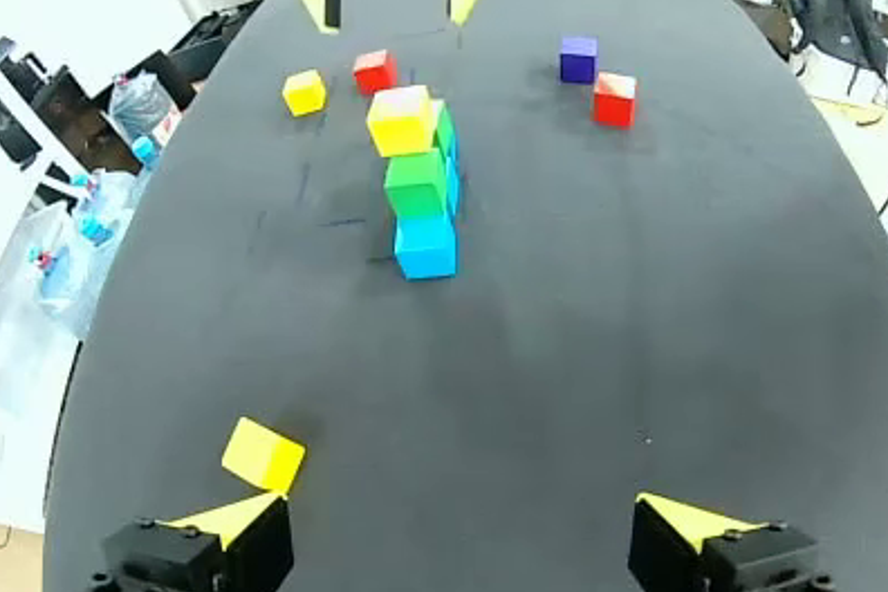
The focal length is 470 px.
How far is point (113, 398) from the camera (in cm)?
29.8
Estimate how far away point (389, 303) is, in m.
0.289
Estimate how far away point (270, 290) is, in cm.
31.2
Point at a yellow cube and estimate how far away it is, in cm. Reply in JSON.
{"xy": [265, 458], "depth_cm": 22.4}
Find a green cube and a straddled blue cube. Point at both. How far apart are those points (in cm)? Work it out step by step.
Green cube: at (415, 182), depth ≈ 25.0 cm
Straddled blue cube: at (424, 245), depth ≈ 26.7 cm
Offset in the image plane ≈ 3.3 cm
Depth offset = 26.7 − 25.0 = 1.7 cm
Total distance = √(offset in the image plane² + depth offset²) = √(3.3² + 1.7²) = 3.7 cm
